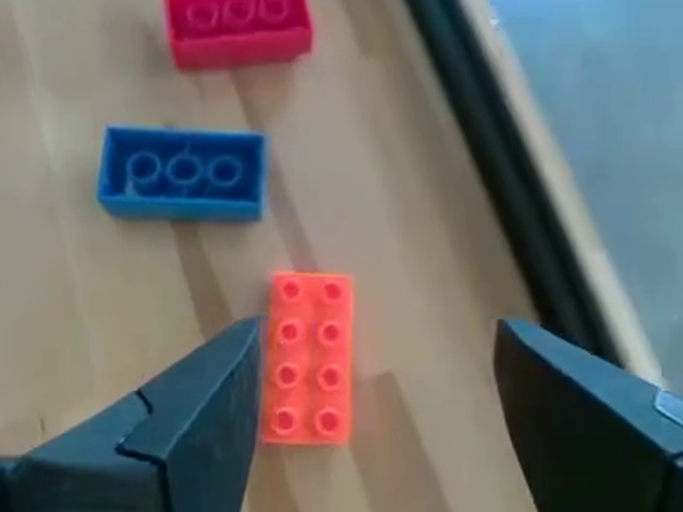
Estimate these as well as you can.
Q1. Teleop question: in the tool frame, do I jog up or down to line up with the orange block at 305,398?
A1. The gripper should go down.

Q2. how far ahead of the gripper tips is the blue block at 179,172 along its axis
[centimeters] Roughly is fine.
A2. Estimated 14cm.

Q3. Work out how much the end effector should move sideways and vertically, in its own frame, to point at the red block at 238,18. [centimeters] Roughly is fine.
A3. It's 5cm left and 6cm up in the gripper's frame.

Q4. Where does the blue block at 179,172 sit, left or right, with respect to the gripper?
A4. It's left for the blue block at 179,172.

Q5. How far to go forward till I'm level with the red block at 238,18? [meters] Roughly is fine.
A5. 0.19m along the approach axis.

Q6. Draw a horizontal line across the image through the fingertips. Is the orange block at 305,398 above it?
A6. No.

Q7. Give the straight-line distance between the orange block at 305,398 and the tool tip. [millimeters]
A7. approx 116mm

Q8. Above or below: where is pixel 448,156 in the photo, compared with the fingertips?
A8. In the photo, pixel 448,156 is above the fingertips.

